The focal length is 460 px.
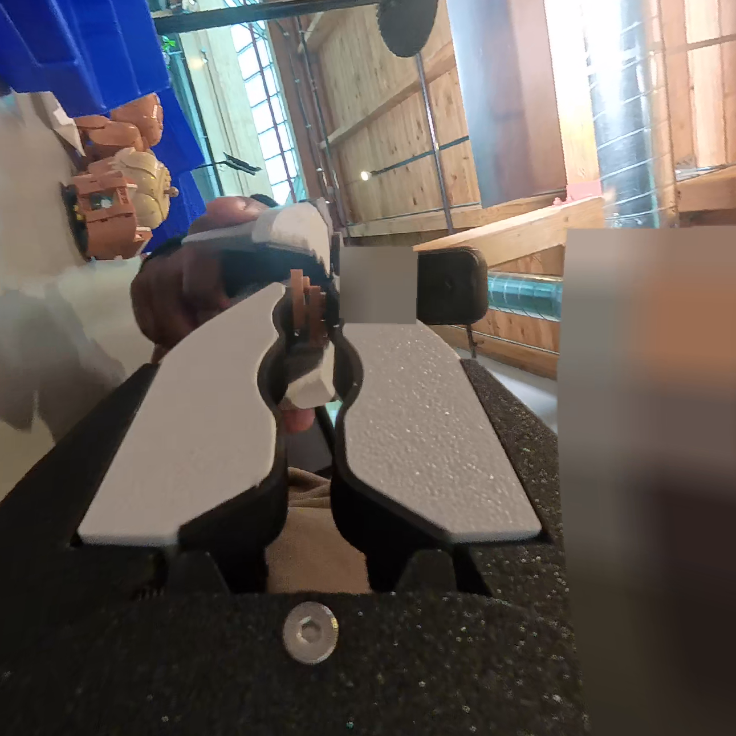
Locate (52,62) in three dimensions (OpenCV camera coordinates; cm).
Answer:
(-17.8, -17.2, 22.1)

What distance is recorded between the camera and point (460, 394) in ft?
0.296

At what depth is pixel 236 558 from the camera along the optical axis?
0.245 ft

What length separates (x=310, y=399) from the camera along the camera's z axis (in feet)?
0.557

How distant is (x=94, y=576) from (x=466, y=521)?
50 mm

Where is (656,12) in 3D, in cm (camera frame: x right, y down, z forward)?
(103.4, -130.5, 168.3)

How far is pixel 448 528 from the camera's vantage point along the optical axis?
0.069 meters

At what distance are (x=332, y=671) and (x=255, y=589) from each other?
0.197m

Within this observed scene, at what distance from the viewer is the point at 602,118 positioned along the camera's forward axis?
1862 mm

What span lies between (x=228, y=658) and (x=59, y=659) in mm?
18

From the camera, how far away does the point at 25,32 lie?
197mm

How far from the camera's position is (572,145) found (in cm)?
232.1

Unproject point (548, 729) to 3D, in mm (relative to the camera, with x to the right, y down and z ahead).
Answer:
(16, 33, 49)

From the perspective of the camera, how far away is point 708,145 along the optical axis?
233.7cm

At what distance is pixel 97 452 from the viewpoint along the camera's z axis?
0.237ft
